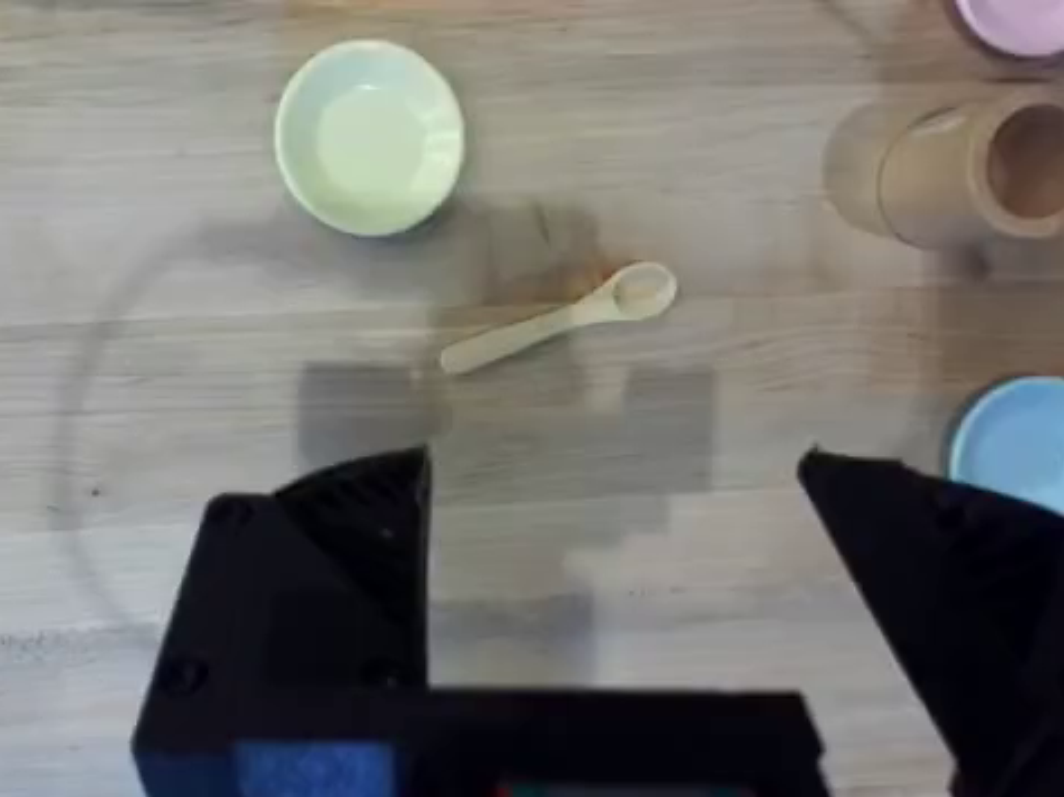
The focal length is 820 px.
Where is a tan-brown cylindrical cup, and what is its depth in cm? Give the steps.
Position in the image: (973, 166)
Endpoints: (958, 107), (977, 242)
Apparent size = √((977 − 958)² + (242 − 107)²) = 136 px
True size ≈ 5.6 cm
Depth = focal length × true size / apparent size = 820 × 5.6 / 136 = 33.8 cm
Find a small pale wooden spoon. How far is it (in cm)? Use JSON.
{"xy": [558, 319], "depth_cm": 36.6}
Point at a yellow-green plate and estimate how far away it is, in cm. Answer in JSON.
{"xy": [370, 135], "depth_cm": 35.2}
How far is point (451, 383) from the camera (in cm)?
37.1
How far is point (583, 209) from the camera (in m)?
0.365
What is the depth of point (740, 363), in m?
0.379
